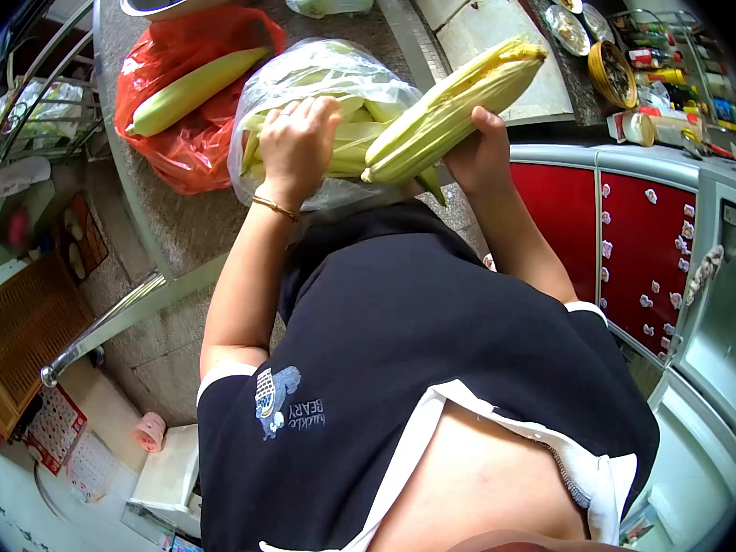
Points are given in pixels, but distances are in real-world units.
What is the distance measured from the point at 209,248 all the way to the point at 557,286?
1.748ft

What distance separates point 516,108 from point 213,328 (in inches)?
41.90

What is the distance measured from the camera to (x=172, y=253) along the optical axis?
0.428m

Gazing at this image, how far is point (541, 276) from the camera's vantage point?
0.292 metres

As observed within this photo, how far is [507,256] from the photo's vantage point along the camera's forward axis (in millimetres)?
301

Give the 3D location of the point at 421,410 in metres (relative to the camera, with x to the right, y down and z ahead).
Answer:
(0.032, 0.077, 0.148)

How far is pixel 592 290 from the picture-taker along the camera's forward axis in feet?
2.202

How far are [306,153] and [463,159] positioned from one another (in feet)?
0.531

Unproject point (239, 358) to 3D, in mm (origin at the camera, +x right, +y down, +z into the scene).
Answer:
(-129, 82, 255)

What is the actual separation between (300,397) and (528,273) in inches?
10.93

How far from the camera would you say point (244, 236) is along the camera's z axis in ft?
0.939

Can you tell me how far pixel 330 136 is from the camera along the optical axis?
29.0 centimetres

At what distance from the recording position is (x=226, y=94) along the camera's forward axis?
13.02 inches

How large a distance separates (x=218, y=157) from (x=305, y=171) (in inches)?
5.85

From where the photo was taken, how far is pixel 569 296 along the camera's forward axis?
29.1cm

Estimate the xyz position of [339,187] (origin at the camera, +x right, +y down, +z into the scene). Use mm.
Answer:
(-40, -124, 385)

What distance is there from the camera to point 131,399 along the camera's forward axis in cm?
135.4
